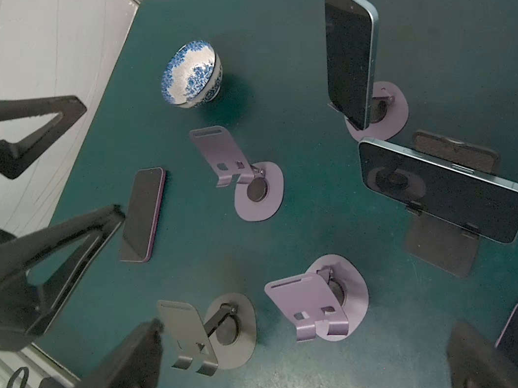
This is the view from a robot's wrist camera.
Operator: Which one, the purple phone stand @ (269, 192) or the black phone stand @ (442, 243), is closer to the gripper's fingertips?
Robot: the black phone stand
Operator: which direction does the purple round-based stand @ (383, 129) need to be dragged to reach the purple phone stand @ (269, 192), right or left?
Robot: left
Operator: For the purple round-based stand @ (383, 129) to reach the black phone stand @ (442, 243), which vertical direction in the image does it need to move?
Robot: down
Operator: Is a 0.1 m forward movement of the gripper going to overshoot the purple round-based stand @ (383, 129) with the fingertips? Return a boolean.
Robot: false
